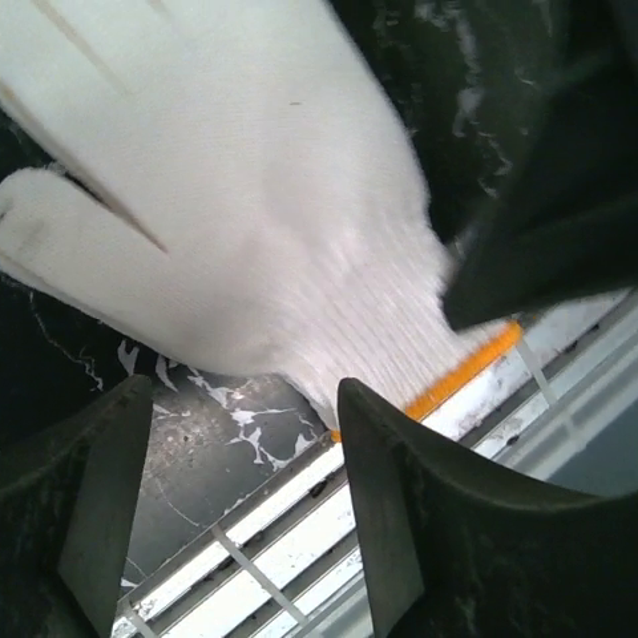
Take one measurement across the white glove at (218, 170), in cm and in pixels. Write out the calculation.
Real span ≈ 15.3 cm
Opposite edges: (8, 274), (381, 91)
Apparent span = √((381 − 8)² + (274 − 91)²) = 415 px
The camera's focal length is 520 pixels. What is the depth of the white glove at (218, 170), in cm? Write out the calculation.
Depth = focal length × real span / apparent span = 520 × 15.3 / 415 = 19.2 cm
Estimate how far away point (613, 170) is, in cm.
14.4
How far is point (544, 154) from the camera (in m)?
0.15
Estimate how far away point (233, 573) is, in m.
0.22
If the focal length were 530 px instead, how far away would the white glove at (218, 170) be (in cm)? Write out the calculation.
Depth = focal length × real span / apparent span = 530 × 15.3 / 415 = 19.5 cm
